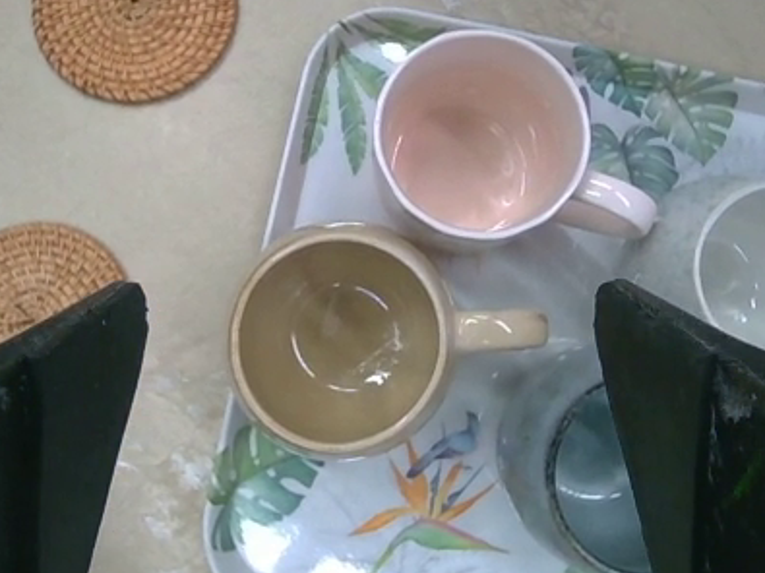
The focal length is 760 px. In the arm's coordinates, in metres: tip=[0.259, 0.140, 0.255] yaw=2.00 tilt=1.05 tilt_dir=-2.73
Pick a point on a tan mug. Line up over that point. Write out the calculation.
Tan mug: pixel (347, 333)
Where the gripper would land: (357, 317)
Gap right in the picture ~ -0.005 m
Gap up in the picture ~ -0.008 m
Picture right, in the arm's axes = (cos(yaw), sin(yaw)) = (cos(2.00), sin(2.00)) = (-0.416, 0.909)
Picture up, in the arm's axes = (-sin(yaw), cos(yaw)) = (-0.909, -0.416)
Move = gap right * picture right + gap up * picture up = -0.005 * (-0.416, 0.909) + (-0.008) * (-0.909, -0.416) = (0.009, -0.001) m
New position = tip + move = (0.259, 0.140) + (0.009, -0.001) = (0.268, 0.139) m
Distance to move = sqrt(0.009**2 + (-0.001)**2) = 0.009 m
Lined up before moving (within 0.02 m)? 0.009 < 0.02, so yes
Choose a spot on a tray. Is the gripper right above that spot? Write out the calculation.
Tray: pixel (316, 550)
Where the gripper would land: (357, 317)
Gap right in the picture ~ -0.020 m
Gap up in the picture ~ -0.113 m
Picture right, in the arm's axes = (cos(yaw), sin(yaw)) = (cos(2.00), sin(2.00)) = (-0.416, 0.909)
Picture up, in the arm's axes = (-sin(yaw), cos(yaw)) = (-0.909, -0.416)
Move = gap right * picture right + gap up * picture up = -0.020 * (-0.416, 0.909) + (-0.113) * (-0.909, -0.416) = (0.111, 0.029) m
New position = tip + move = (0.259, 0.140) + (0.111, 0.029) = (0.370, 0.169) m
Distance to move = sqrt(0.111**2 + 0.029**2) = 0.115 m
Lined up (within 0.02 m)? 0.115 >= 0.02, so no
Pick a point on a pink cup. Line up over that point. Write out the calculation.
Pink cup: pixel (481, 115)
Where the gripper would land: (357, 317)
Gap right in the picture ~ 0.061 m
Gap up in the picture ~ 0.101 m
Picture right, in the arm's axes = (cos(yaw), sin(yaw)) = (cos(2.00), sin(2.00)) = (-0.416, 0.909)
Picture up, in the arm's axes = (-sin(yaw), cos(yaw)) = (-0.909, -0.416)
Move = gap right * picture right + gap up * picture up = 0.061 * (-0.416, 0.909) + 0.101 * (-0.909, -0.416) = (-0.117, 0.013) m
New position = tip + move = (0.259, 0.140) + (-0.117, 0.013) = (0.142, 0.153) m
Distance to move = sqrt((-0.117)**2 + 0.013**2) = 0.118 m
Lined up before moving (within 0.02 m)? 0.118 >= 0.02, so no
